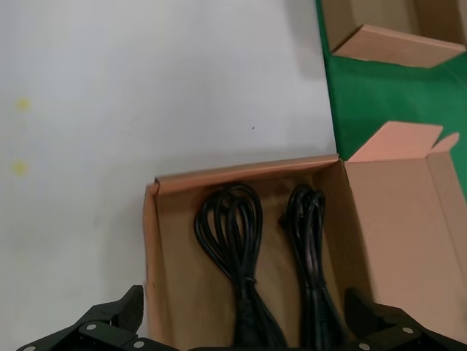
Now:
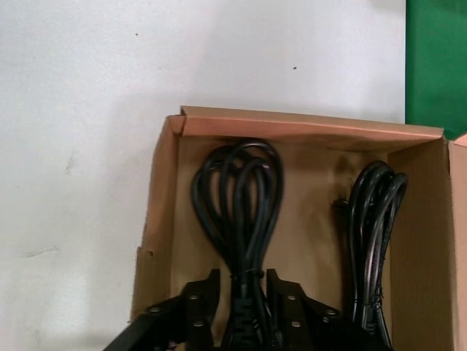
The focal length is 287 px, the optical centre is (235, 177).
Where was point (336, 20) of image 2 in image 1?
[278, 89]
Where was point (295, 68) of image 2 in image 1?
[253, 128]
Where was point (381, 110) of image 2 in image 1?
[318, 149]
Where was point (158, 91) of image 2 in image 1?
[157, 155]
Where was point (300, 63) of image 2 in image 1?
[257, 122]
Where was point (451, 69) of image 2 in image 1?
[363, 115]
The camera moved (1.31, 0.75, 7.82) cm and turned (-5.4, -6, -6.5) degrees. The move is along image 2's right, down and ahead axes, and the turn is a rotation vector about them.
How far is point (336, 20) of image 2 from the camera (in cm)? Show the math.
Same point in image 1: (278, 89)
Lens distortion: small
Without the rotation = (278, 89) rotated by (5.4, 6, 6.5) degrees = (323, 64)
Parallax in y = 64 - 20 = 44 px
Pixels from centre = 64 - 177 = -113 px
Depth = (focal length * move down - pixels from centre * move ahead) / parallax = (287 * 0.75 - (-113) * 7.82) / 44 = (215.25 - (-883.66)) / 44 = 1098.91 / 44 = 25.0 cm
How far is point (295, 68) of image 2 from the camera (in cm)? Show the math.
Same point in image 1: (253, 128)
Lens distortion: small
Without the rotation = (253, 128) rotated by (5.4, 6, 6.5) degrees = (291, 103)
Parallax in y = 103 - 68 = 35 px
Pixels from centre = 103 - 177 = -74 px
Depth = (focal length * move down - pixels from centre * move ahead) / parallax = (287 * 0.75 - (-74) * 7.82) / 35 = (215.25 - (-578.68)) / 35 = 793.93 / 35 = 22.7 cm
